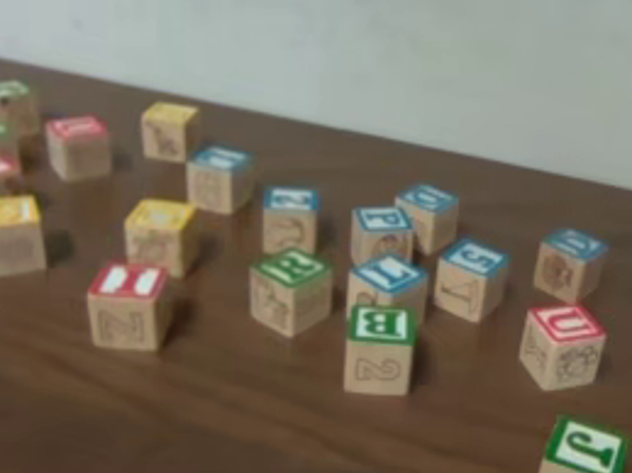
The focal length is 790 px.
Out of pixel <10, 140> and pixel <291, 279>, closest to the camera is pixel <291, 279>.
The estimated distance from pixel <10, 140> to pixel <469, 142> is 12.4 in.
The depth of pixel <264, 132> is 25.1 in.
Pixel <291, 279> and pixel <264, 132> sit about 10.2 in from each other.
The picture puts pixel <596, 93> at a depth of 22.3 in.
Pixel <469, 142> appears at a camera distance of 24.5 in.
